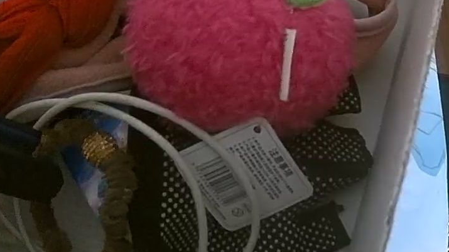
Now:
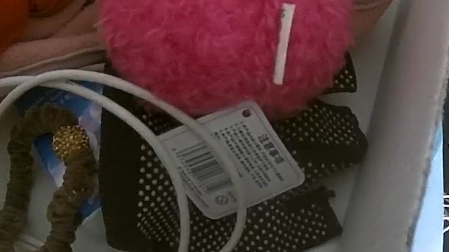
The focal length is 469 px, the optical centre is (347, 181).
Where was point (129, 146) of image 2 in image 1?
[153, 161]
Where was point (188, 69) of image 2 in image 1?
[205, 89]
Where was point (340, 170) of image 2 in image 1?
[347, 185]
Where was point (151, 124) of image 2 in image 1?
[173, 142]
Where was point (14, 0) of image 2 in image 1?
[48, 30]
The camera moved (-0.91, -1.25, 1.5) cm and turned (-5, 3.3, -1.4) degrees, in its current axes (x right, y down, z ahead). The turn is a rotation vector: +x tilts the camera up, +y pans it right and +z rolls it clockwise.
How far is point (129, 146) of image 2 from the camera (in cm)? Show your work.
Match in image 1: (153, 161)
Lens distortion: too large to triangulate
Depth by eye ≈ 16.1 cm
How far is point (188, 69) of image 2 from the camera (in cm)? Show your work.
Match in image 1: (205, 89)
Lens distortion: too large to triangulate
Depth by eye ≈ 13.3 cm
